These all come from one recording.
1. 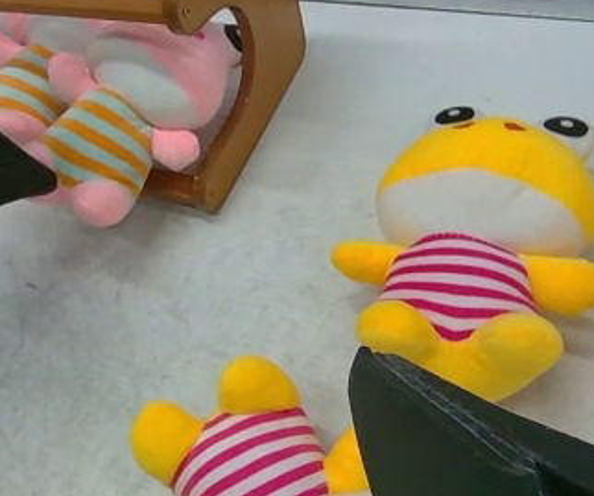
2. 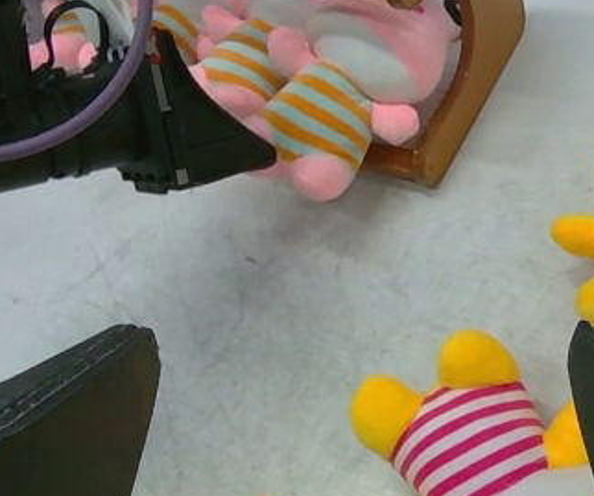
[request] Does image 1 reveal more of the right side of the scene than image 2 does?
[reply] yes
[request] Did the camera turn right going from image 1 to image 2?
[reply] no
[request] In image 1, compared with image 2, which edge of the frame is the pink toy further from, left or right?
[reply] right
